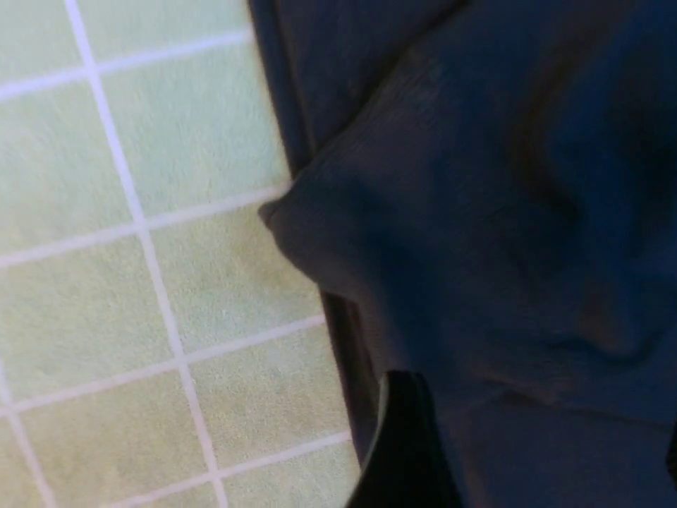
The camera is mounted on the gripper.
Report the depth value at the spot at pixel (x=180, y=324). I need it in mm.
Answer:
180 mm.
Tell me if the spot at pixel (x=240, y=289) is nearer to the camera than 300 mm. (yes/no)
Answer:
Yes.
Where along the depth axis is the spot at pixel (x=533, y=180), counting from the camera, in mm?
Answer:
186 mm.
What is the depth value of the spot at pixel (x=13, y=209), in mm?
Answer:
164 mm.
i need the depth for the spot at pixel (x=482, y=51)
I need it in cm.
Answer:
17.4 cm.
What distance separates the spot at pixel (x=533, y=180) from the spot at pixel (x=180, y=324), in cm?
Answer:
10.9 cm.
